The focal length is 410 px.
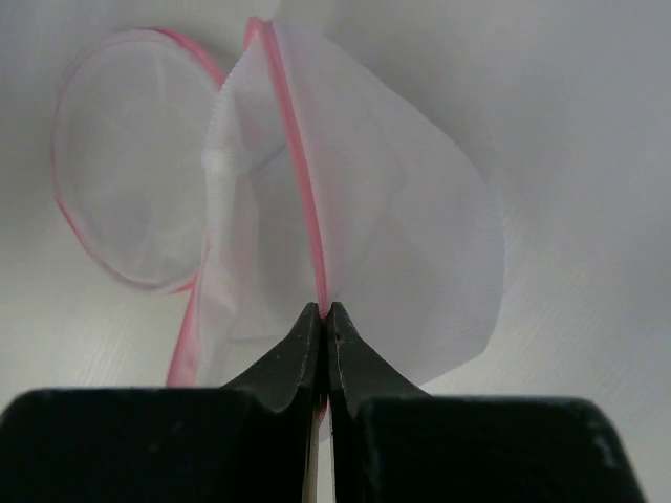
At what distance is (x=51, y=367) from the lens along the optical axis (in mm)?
333

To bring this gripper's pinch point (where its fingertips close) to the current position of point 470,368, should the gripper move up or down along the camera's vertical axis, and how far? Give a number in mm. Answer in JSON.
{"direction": "down", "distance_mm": 53}

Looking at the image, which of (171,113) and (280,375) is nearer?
(280,375)

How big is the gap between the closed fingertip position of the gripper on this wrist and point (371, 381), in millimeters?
71

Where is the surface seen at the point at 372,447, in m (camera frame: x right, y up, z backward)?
(0.003, -0.015, -0.033)

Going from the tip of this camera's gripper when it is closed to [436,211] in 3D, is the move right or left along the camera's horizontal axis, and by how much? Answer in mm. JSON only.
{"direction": "right", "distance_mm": 62}

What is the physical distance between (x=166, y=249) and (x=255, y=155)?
9.9 centimetres

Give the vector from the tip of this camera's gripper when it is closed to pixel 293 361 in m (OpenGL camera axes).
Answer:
(-0.006, -0.003, 0.058)

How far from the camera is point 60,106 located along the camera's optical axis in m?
0.275

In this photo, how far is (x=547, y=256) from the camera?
241 mm

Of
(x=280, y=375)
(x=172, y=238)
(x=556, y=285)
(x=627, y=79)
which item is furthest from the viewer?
(x=172, y=238)

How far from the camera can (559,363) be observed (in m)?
0.255

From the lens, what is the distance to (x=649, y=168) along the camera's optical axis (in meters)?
0.221

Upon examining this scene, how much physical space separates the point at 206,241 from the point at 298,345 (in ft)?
0.614

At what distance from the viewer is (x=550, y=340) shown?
25.3 cm

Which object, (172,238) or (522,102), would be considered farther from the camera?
(172,238)

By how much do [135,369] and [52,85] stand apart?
211mm

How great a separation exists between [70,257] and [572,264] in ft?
1.125

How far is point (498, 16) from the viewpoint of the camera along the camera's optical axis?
21.6cm

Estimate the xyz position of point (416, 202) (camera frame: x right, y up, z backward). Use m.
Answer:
(0.046, 0.030, -0.234)

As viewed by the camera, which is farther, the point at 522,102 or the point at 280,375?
the point at 522,102

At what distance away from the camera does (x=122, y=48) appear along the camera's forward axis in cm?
25.7

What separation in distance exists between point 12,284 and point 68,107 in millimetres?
151

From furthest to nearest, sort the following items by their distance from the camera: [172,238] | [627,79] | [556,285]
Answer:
[172,238] > [556,285] > [627,79]

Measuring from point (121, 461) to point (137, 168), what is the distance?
0.280 metres

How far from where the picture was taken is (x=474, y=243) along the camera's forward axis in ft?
0.783

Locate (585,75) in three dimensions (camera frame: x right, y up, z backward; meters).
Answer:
(0.133, 0.095, -0.215)
